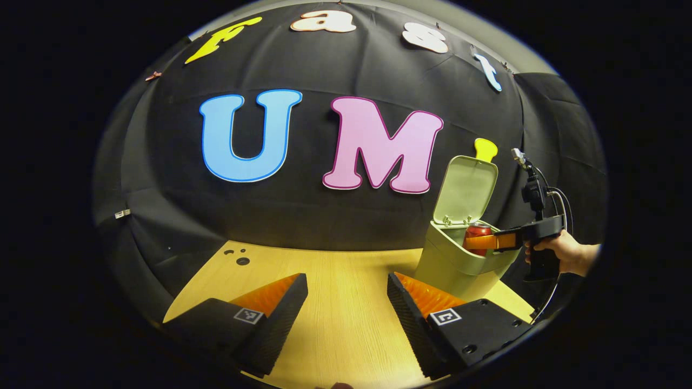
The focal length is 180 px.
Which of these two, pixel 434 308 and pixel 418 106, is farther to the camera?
pixel 418 106

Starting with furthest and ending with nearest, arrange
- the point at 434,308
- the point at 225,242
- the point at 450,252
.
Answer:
the point at 225,242 > the point at 450,252 > the point at 434,308

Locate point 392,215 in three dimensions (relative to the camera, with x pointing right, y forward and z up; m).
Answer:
(0.166, 0.593, -0.073)

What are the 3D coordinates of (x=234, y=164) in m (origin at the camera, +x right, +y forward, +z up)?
(-0.334, 0.435, 0.114)

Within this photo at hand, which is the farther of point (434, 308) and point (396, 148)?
point (396, 148)

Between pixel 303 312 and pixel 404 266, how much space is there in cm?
41.1

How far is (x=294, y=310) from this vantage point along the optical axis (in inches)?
3.92

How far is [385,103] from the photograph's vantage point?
16.84 inches

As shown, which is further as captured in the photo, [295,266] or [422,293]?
[295,266]

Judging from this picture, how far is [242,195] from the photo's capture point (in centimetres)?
49.4

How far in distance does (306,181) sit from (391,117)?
0.334 meters

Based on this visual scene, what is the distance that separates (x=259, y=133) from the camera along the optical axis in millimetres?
413

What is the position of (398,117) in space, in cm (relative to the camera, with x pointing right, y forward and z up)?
(15.5, 44.7, 27.1)

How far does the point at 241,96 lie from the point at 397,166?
0.538m

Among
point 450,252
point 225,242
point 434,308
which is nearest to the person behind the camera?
point 434,308

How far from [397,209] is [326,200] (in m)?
0.248

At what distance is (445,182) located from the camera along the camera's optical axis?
35.9 cm

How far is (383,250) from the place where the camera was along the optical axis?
664mm

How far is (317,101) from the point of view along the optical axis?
40.6cm

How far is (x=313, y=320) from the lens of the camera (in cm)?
33.3

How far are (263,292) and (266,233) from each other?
1.790 feet

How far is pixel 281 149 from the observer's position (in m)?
0.443

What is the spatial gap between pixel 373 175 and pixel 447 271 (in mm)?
362
